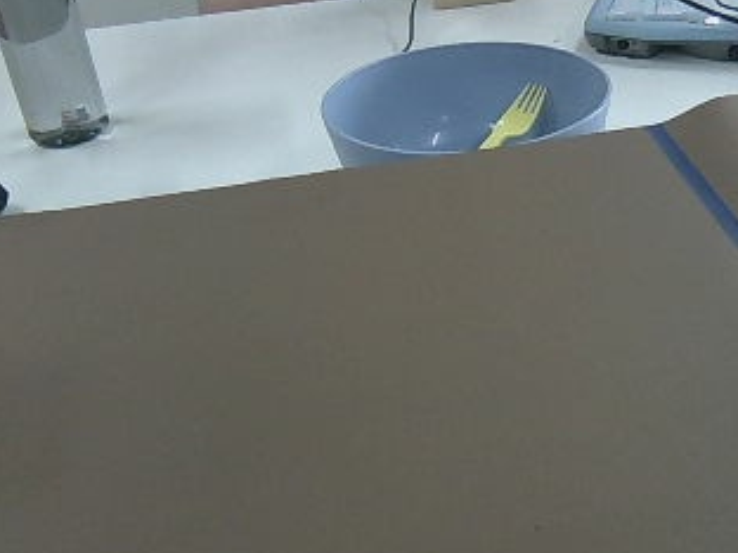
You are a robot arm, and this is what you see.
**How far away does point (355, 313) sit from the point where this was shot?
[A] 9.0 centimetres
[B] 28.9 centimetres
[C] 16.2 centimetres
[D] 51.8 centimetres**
[D] 51.8 centimetres

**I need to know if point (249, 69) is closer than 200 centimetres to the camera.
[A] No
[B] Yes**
[B] Yes

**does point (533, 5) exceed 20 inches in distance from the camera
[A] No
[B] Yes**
[B] Yes

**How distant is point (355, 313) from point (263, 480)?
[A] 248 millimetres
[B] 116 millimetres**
[B] 116 millimetres

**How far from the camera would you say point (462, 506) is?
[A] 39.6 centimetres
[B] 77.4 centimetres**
[A] 39.6 centimetres

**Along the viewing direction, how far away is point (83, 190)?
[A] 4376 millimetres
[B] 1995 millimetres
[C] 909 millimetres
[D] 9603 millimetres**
[C] 909 millimetres

